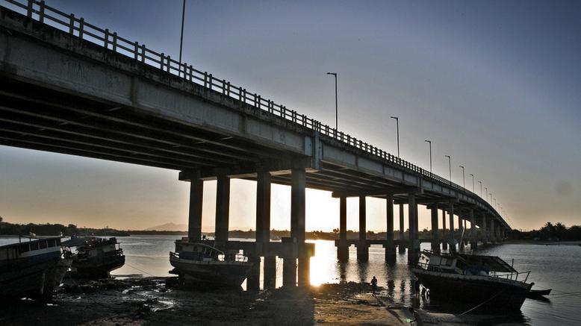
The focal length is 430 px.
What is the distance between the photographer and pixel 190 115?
28000 millimetres

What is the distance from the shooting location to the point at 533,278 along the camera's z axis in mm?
47469

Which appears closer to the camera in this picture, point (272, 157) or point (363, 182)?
point (272, 157)

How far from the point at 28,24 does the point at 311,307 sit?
20358mm

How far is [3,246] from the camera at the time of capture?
24.1m

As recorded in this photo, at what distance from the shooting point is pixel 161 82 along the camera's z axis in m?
25.3

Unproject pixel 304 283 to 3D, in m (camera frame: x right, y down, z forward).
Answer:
(1.23, 10.81, 38.34)

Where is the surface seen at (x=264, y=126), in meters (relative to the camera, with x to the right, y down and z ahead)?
(-2.12, -3.01, 35.31)

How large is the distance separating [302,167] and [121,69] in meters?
22.0

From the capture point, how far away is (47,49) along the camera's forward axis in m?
19.5

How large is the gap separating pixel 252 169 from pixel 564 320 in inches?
1156

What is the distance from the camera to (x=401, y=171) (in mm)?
63594

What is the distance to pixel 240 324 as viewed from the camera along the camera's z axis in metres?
20.2

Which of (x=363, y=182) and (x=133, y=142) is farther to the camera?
(x=363, y=182)

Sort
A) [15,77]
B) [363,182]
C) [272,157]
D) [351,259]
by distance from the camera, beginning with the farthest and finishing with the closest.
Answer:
[351,259] → [363,182] → [272,157] → [15,77]

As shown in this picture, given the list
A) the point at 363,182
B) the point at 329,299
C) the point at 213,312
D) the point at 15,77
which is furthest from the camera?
the point at 363,182

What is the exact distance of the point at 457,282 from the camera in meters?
28.9

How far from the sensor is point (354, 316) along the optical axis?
22719 millimetres

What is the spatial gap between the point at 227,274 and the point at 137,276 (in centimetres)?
1571

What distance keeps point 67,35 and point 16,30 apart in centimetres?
233

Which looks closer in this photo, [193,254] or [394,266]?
[193,254]

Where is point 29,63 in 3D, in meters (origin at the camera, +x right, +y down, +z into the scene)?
(-11.46, -4.36, 18.83)

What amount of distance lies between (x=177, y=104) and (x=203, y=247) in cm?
1334
